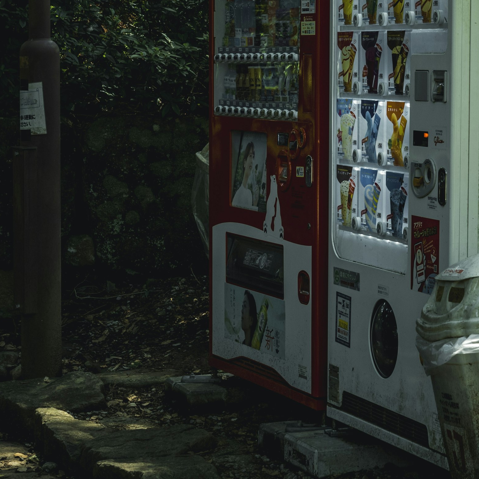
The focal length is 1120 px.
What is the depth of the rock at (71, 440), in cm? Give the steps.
Opposite edges: (36, 409), (103, 433)
Real size ≈ 35.5 cm
Size in the image = √((103 - 36)² + (433 - 409)²) = 71 px
Depth = focal length · real size / size in the image = 1120 · 35.5 / 71 = 560.0 cm
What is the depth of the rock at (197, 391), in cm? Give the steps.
Opposite edges: (167, 393), (225, 388)
Real size ≈ 31.4 cm
Size in the image = √((225 - 167)² + (393 - 388)²) = 58 px
Depth = focal length · real size / size in the image = 1120 · 31.4 / 58 = 606.3 cm
